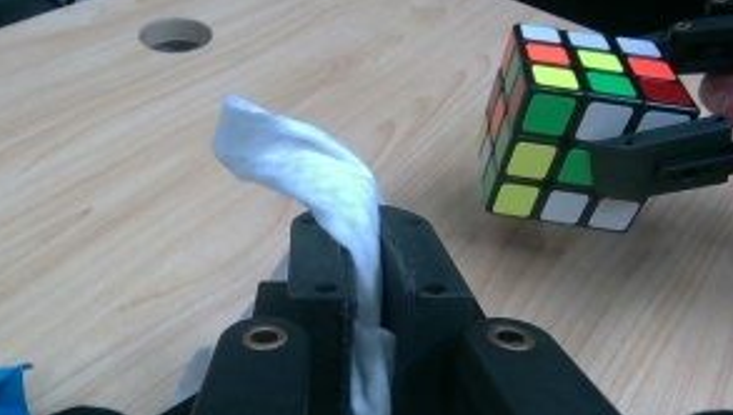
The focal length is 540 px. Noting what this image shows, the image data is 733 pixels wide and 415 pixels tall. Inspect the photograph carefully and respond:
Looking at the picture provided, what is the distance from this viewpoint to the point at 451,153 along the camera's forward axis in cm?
31.4

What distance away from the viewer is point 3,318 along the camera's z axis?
0.642 ft

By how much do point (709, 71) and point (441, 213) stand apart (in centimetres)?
12.3

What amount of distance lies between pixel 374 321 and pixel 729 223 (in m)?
0.28

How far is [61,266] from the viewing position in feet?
0.71

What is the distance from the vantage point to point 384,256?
97 mm

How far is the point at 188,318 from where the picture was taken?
210mm

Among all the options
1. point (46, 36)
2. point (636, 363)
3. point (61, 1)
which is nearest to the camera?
point (636, 363)

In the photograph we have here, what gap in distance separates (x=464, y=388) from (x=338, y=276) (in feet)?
0.08

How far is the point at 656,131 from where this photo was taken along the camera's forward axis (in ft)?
0.62

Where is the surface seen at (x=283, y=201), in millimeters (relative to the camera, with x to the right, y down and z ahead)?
(-41, -3, 266)

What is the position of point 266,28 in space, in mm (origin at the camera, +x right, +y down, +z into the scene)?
(-72, -128, 388)

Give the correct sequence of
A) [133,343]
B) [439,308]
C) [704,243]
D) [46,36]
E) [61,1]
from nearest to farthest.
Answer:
[439,308] → [133,343] → [704,243] → [46,36] → [61,1]

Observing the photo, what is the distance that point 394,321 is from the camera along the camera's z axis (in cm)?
8.7

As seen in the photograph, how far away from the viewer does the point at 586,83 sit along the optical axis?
19.2 cm

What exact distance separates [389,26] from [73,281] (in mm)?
295

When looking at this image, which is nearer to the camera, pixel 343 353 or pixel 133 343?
pixel 343 353

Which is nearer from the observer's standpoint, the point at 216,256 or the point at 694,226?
the point at 216,256

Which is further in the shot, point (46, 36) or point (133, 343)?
point (46, 36)

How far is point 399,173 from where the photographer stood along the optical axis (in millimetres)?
294

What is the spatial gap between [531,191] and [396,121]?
0.13 m

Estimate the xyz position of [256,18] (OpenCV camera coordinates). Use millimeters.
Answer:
(-81, -139, 398)

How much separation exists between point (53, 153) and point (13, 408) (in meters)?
0.15
